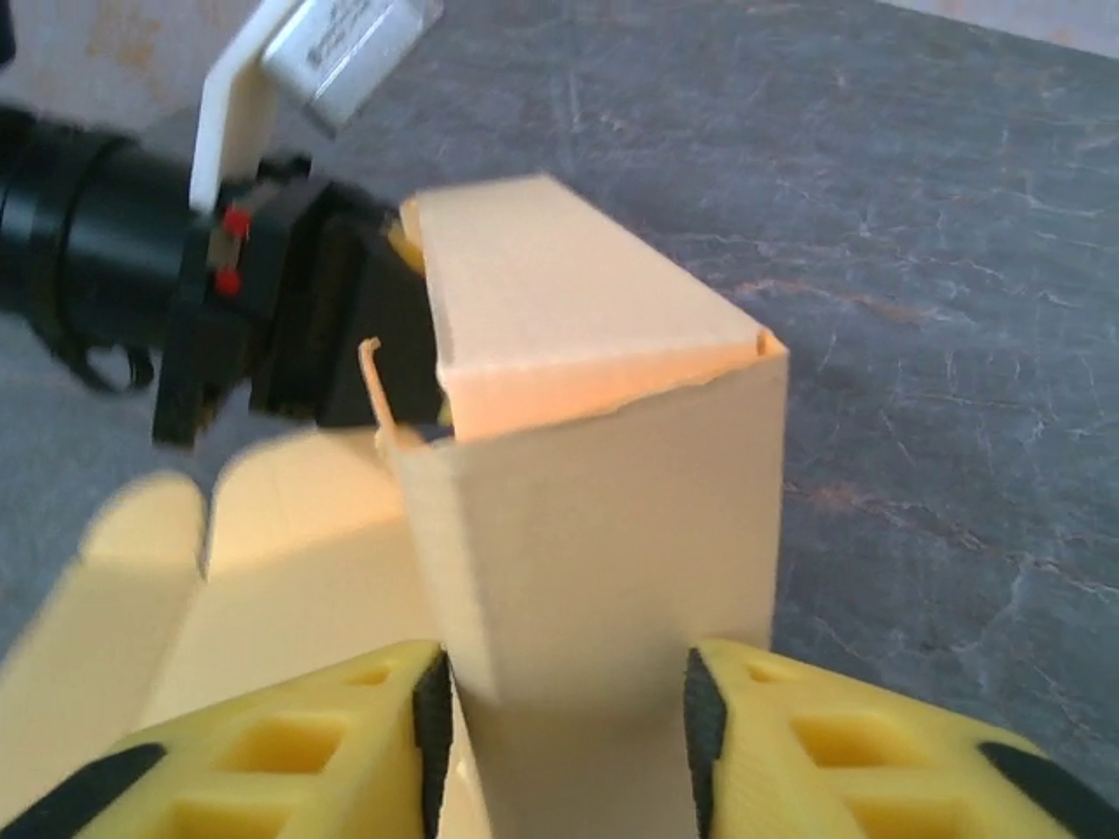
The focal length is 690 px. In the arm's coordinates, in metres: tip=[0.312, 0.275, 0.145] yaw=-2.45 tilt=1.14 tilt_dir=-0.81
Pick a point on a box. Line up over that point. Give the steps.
Box: at (595, 455)
Where the gripper would land: (569, 670)
Gap right in the image ≈ 0.007 m
Gap up in the image ≈ 0.012 m
Image right, in the arm's axes = (cos(yaw), sin(yaw)) = (cos(-2.45), sin(-2.45)) = (-0.770, -0.638)
Image up, in the arm's axes = (-sin(yaw), cos(yaw)) = (0.638, -0.770)
Move = gap right · image right + gap up · image up = 0.007 · (-0.770, -0.638) + 0.012 · (0.638, -0.770) = (0.002, -0.014) m
Goal = tip + move = (0.312, 0.275) + (0.002, -0.014) = (0.314, 0.261) m
Distance to move = √(0.002² + (-0.014)²) = 0.014 m
Lined up to begin with (within 0.02 m)? 0.014 < 0.02, so yes
